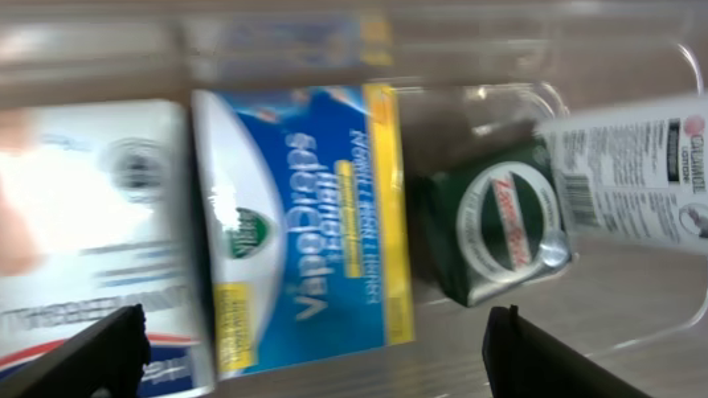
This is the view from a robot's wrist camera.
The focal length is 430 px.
How far must the arm move sideways so the gripper is aligned with the container at (x=639, y=306)? In m, please. -> Right by 0.195 metres.
Give me the side offset to the dark green packet at (x=486, y=202), measured from the fingertips. In m, please. -> Right by 0.075 metres.
Along the approach axis only, how far from the fingertips to the dark green packet at (x=486, y=202)? In m, please. -> 0.096 metres.
